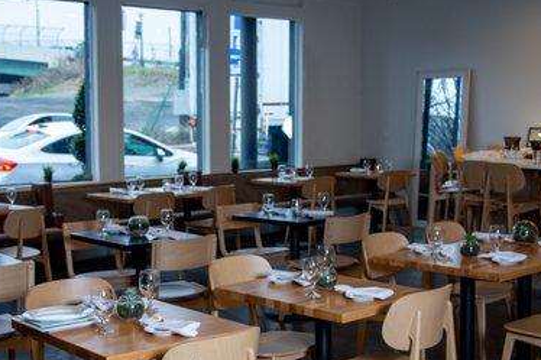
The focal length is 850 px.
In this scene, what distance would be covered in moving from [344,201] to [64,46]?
415 cm

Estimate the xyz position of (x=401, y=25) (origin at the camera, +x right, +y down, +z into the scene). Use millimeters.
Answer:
(1758, -2077, 11553)

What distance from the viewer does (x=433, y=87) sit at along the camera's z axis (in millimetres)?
11228

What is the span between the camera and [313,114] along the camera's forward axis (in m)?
11.6

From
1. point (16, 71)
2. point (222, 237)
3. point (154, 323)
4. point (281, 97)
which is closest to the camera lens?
point (154, 323)

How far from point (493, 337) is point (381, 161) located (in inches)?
246

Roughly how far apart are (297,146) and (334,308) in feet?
26.7

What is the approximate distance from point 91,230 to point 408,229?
5988 millimetres

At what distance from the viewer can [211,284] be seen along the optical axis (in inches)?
154

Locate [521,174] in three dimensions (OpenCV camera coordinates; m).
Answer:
(2.14, -0.05, 7.32)

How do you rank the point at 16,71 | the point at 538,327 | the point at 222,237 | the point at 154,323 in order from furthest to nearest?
the point at 16,71
the point at 222,237
the point at 538,327
the point at 154,323

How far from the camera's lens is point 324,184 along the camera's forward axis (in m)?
9.09

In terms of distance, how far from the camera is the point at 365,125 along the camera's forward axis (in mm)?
12126

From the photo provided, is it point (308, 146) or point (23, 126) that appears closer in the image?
point (23, 126)

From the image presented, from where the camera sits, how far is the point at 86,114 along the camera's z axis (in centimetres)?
934

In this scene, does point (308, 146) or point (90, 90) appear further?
point (308, 146)

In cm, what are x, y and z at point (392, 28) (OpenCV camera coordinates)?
(166, -206, 1168)

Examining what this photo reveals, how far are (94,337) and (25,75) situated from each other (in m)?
6.45

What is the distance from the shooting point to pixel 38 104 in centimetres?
903

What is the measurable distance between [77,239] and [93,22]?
4.25 meters

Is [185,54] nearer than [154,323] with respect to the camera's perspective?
No

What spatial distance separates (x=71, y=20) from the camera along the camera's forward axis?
921 cm

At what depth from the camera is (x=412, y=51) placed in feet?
37.5
